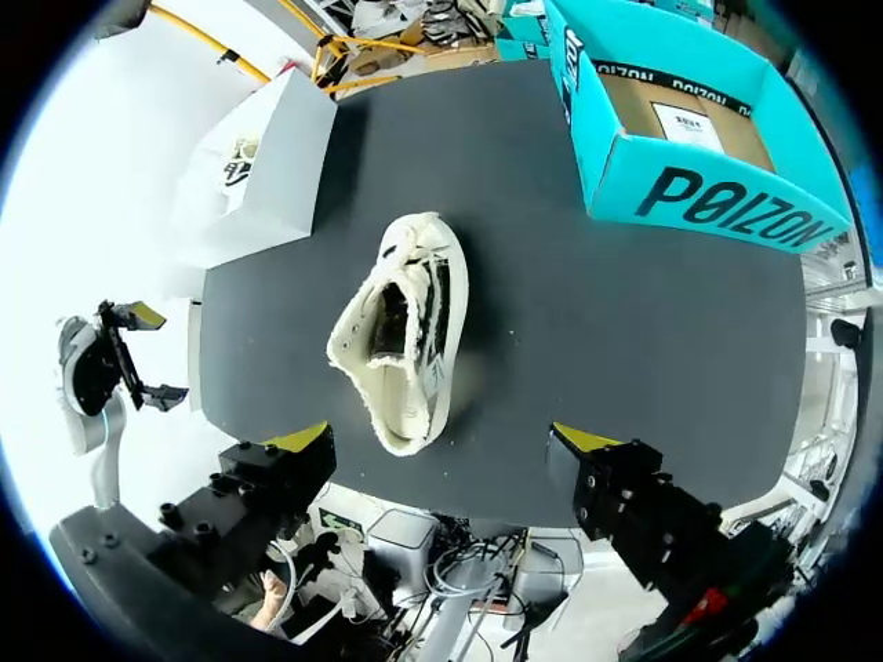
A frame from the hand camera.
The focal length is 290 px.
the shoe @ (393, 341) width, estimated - 12cm
